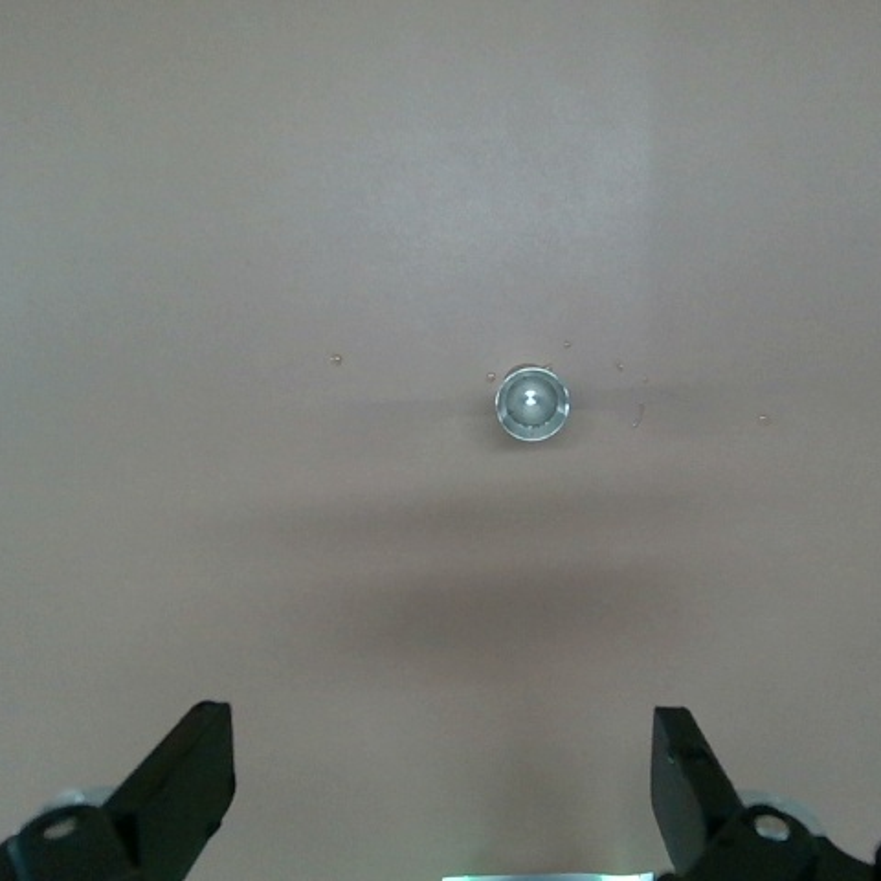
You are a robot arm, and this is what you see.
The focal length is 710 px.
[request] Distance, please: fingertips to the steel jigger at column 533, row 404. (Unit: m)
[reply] 0.34 m
